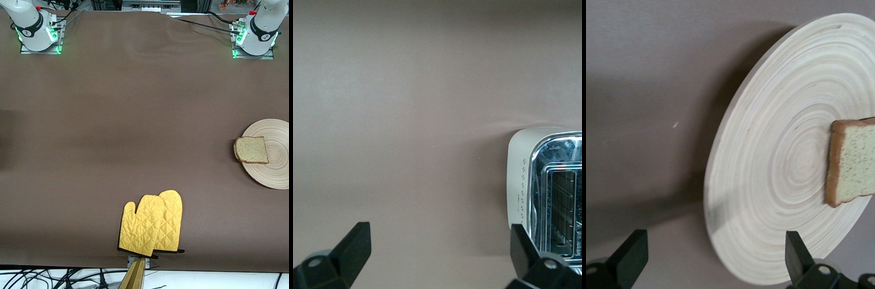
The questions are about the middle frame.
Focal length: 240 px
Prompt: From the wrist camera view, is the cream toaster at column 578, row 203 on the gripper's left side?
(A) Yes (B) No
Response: B

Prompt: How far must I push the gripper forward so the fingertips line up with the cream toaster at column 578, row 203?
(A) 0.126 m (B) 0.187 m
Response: B

